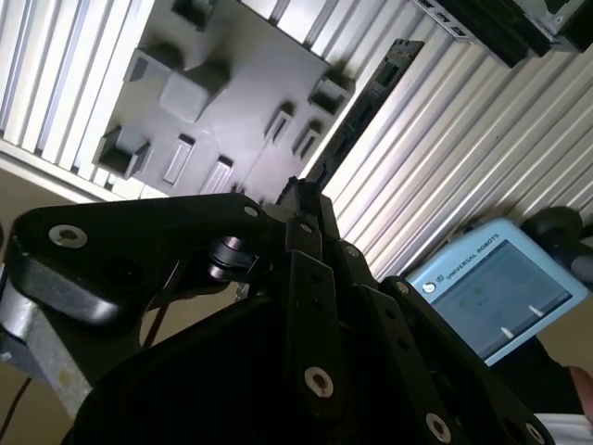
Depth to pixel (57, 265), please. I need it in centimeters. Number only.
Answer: 6.4
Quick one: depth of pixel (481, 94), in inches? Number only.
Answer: 15.4
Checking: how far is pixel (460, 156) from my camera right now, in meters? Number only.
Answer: 0.423
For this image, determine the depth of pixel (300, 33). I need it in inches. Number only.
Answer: 14.2
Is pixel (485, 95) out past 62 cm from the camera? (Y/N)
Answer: N
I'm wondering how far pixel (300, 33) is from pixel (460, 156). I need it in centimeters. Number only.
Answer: 22.5
